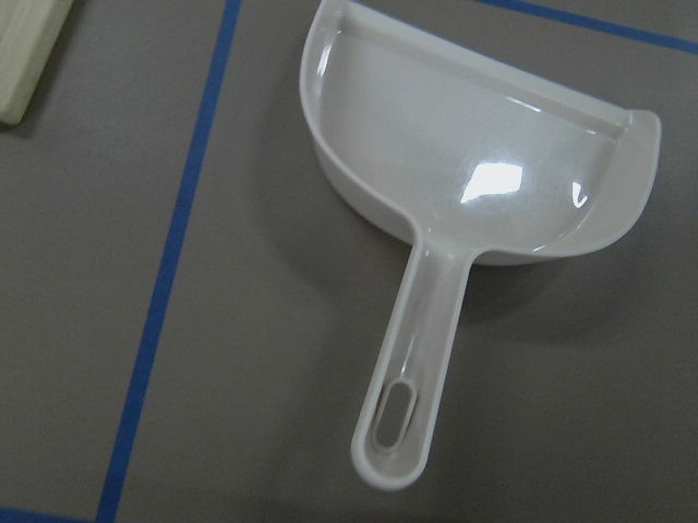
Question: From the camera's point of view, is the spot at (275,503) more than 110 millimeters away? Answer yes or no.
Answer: yes

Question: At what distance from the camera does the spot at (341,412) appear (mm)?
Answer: 297 millimeters

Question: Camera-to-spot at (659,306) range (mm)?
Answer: 333 millimeters

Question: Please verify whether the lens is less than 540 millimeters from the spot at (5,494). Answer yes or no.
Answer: yes

